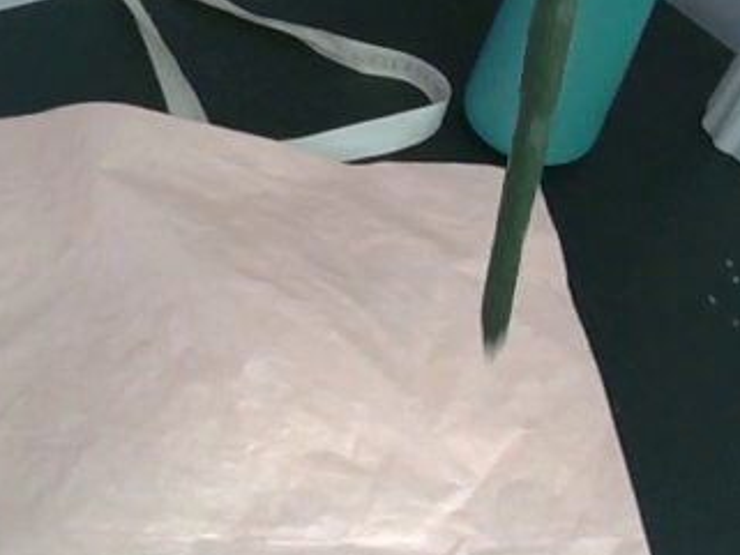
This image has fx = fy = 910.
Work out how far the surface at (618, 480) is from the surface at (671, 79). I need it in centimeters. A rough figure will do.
39 centimeters
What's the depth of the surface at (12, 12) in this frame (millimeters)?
622 millimeters
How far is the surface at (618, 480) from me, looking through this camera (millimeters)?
480 millimeters
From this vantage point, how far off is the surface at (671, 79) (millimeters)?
731 millimeters
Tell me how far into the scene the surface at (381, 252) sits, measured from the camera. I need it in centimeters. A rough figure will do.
54 centimeters
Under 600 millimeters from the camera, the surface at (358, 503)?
yes
